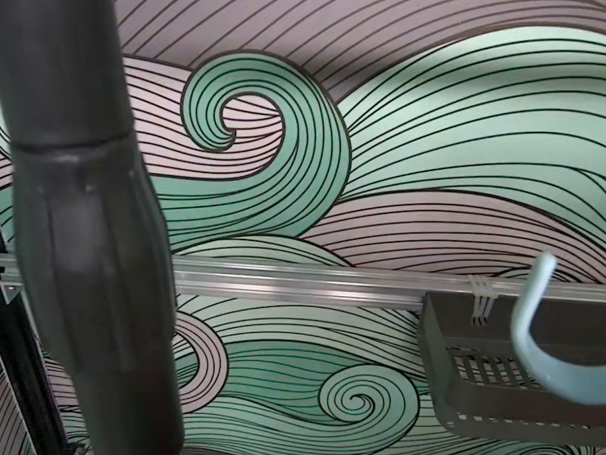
Q1. Please tell me whether pixel (3, 348) or pixel (94, 411) is farther from the camera.
A1. pixel (3, 348)

Q2. What's the distance from my viewpoint to pixel (52, 323)? No need to be exact. Write numbers in words.
A2. ten centimetres

Q3. How far back from the lens is pixel (205, 141)? No need to be exact. Write numbers in words.
A3. forty-six centimetres

Q4. Find the distance between pixel (379, 166) and pixel (52, 323). No need to be exact. Write numbers in words.
A4. forty centimetres

Q5. How far is pixel (262, 180) away from pixel (3, 348)? No need to be exact. Write numbers in words.
A5. thirty-eight centimetres

Q6. If I'm looking through this camera, how far away is pixel (494, 92)? No need to be exact. Write numbers in words.
A6. forty-three centimetres

Q7. Judging from the image, how far is pixel (94, 411) from pixel (494, 92)? No need to be exact. Write numbers in words.
A7. forty-two centimetres

Q8. How far is pixel (262, 180) from me, looking through this camera? No need to be exact. Write numbers in words.
A8. forty-eight centimetres

